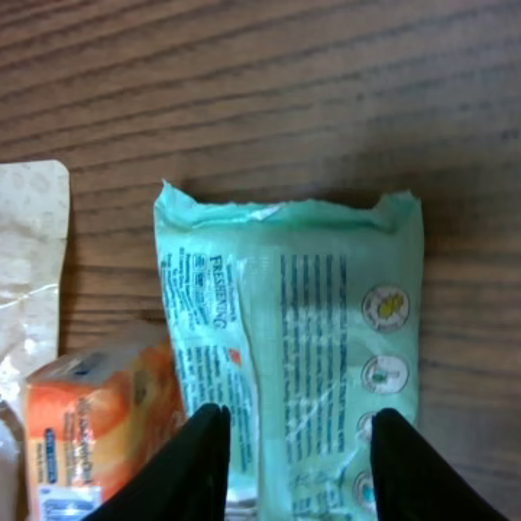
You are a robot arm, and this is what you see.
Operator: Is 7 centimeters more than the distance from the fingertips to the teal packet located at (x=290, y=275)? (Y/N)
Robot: Y
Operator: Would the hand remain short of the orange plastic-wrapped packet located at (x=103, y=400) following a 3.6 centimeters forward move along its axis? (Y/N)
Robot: N
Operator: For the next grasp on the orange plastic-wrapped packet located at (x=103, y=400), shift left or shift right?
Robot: left
